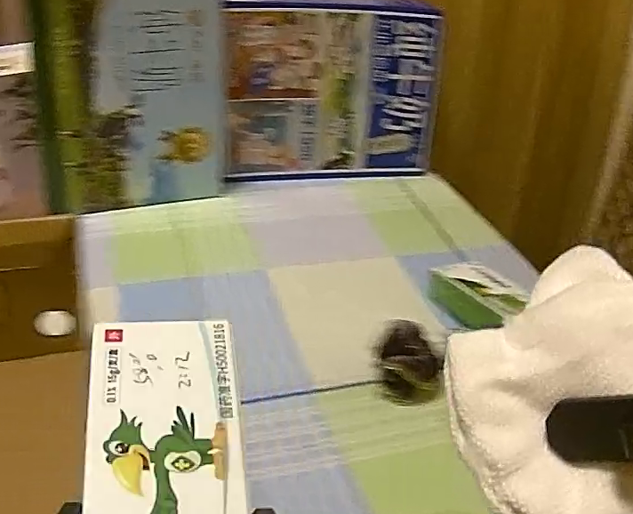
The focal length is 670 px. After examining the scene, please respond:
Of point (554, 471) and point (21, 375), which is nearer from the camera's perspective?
point (554, 471)

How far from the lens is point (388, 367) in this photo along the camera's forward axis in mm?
510

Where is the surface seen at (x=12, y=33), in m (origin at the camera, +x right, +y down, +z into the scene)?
(-0.689, -0.560, 1.405)

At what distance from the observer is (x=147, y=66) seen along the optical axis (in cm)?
66.7

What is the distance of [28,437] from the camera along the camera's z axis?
43.5 cm

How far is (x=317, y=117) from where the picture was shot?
813mm

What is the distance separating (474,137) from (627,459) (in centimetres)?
91.5

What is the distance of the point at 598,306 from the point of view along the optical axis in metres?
0.19

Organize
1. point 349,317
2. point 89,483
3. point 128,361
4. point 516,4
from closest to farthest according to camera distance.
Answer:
point 89,483 → point 128,361 → point 349,317 → point 516,4

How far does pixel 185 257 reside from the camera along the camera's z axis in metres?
0.67

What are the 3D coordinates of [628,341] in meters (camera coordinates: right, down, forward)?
(0.095, 0.022, 0.183)

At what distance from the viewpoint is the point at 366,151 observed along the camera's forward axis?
85.4 centimetres

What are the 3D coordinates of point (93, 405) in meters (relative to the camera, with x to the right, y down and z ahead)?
(-0.053, 0.036, 0.151)

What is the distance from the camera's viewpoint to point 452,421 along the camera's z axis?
0.21 metres

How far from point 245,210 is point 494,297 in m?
0.31

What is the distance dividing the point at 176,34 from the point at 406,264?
33.9cm

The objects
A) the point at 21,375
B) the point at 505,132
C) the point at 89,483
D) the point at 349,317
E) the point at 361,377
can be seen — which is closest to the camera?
the point at 89,483

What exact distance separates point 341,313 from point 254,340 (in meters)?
0.09

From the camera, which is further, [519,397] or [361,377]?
[361,377]

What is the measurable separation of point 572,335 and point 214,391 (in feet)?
0.36

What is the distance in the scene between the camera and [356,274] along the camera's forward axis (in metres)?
0.67

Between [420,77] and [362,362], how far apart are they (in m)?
0.42
